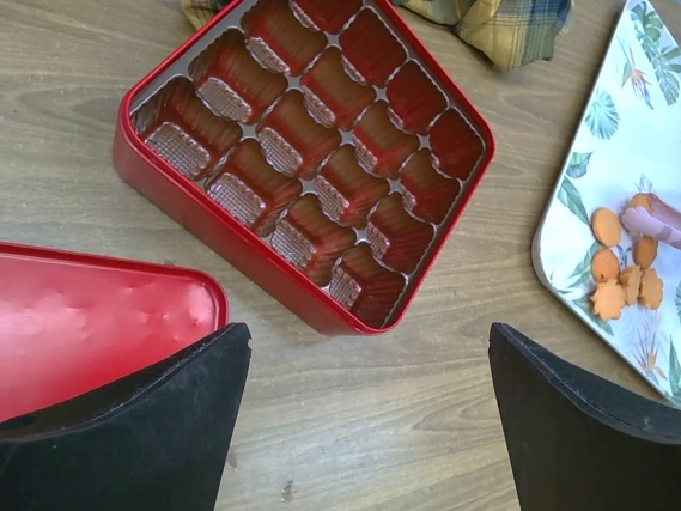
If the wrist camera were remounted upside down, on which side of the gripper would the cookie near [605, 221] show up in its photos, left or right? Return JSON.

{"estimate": "left"}

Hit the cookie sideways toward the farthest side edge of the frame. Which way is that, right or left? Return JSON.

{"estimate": "left"}

